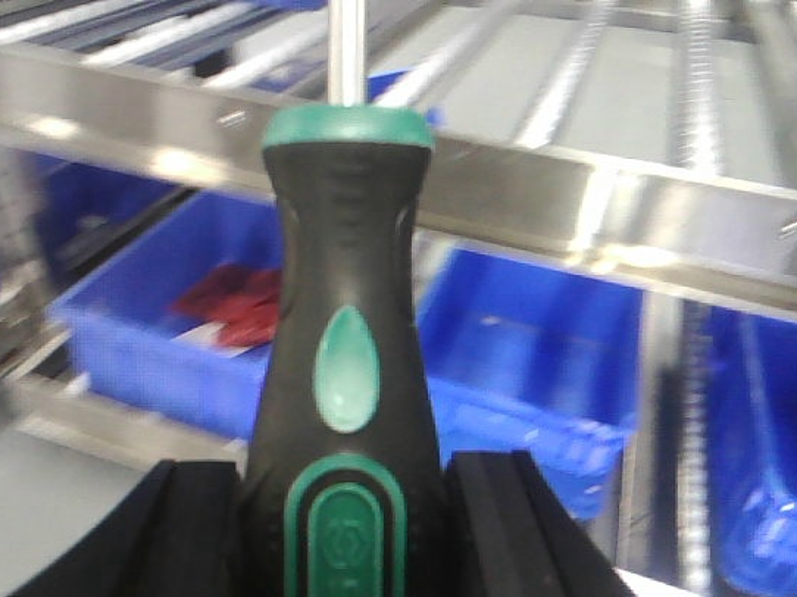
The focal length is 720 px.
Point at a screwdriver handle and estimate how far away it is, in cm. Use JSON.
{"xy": [341, 488], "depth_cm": 10.2}
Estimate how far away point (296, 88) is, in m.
0.717
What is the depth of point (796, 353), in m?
1.090
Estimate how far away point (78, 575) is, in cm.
8.5
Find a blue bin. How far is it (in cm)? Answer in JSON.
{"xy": [769, 375], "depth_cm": 106.7}
